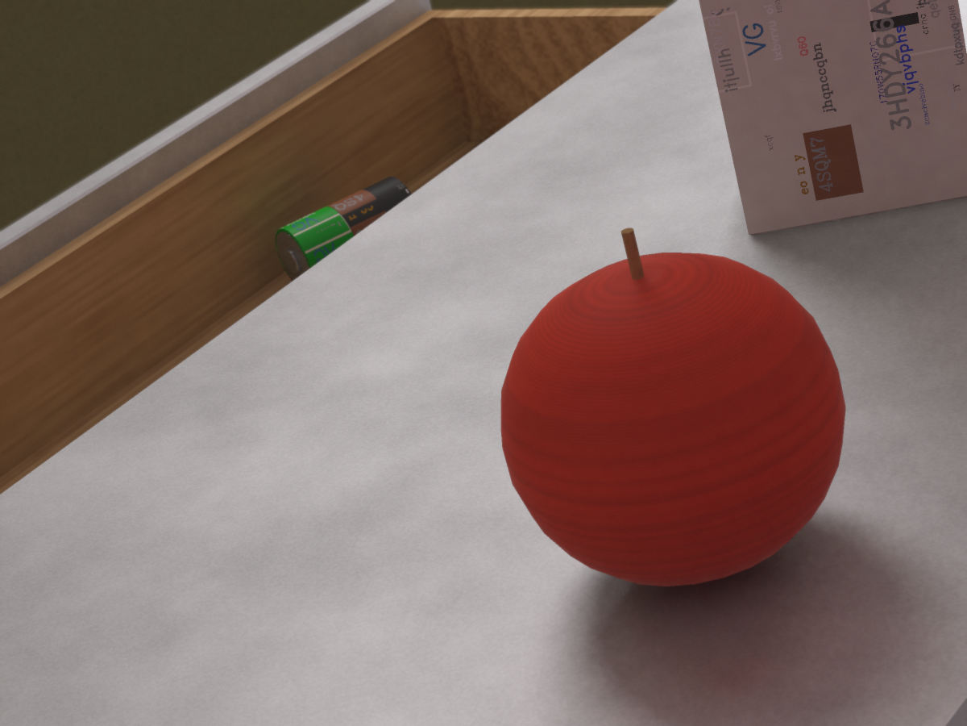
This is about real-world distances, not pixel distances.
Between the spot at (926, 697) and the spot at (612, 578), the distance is 8 cm.
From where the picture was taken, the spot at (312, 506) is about 55 cm away.
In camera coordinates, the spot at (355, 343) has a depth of 63 cm.
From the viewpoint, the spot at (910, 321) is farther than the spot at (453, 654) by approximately 8 cm.
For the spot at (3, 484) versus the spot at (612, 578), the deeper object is the spot at (3, 484).
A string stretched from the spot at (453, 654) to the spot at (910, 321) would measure 15 cm.
